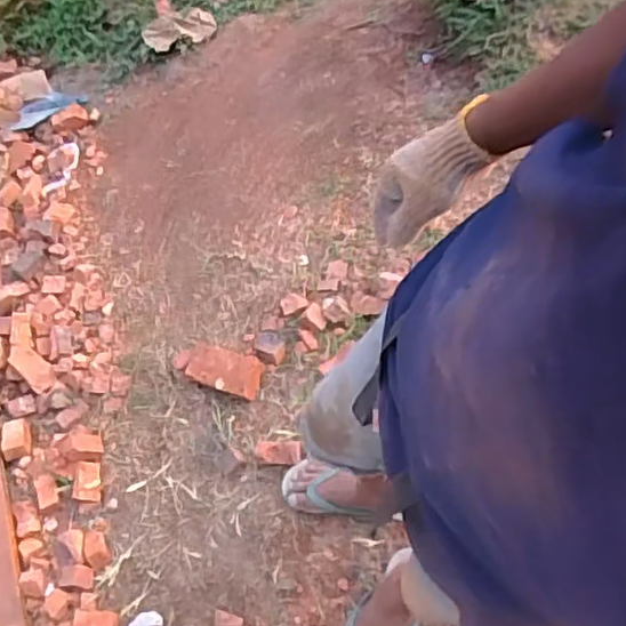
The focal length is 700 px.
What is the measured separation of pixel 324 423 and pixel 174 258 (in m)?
0.84

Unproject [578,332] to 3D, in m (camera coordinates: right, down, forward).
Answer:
(0.092, 0.008, 0.264)

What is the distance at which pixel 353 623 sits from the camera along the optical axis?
1163 millimetres

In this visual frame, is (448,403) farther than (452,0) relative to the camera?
No

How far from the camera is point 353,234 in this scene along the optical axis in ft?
5.02

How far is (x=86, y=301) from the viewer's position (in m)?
1.57

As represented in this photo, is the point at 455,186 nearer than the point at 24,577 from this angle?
Yes

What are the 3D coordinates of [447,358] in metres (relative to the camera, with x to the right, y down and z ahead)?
(0.070, 0.026, 0.392)

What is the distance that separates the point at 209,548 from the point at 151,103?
3.570ft

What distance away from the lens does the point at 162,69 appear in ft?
5.93

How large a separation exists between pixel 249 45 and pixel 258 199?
457 millimetres

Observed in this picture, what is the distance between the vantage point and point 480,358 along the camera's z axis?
35.1cm

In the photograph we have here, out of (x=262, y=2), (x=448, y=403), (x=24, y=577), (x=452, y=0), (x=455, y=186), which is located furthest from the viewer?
(x=262, y=2)

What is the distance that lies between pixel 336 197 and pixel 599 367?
1.33m

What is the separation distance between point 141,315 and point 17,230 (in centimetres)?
40.7

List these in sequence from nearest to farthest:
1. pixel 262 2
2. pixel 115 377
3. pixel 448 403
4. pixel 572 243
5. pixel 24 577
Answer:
pixel 572 243, pixel 448 403, pixel 24 577, pixel 115 377, pixel 262 2

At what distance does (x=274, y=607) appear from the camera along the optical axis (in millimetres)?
1224

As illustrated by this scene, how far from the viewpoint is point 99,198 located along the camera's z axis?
168.3cm

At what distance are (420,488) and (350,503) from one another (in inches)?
29.42

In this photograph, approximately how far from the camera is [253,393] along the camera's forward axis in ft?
4.50

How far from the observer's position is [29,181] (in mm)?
1707

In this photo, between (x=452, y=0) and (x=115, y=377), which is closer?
(x=115, y=377)

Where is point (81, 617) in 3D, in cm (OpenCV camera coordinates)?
(-44.6, 58.7, 126.6)
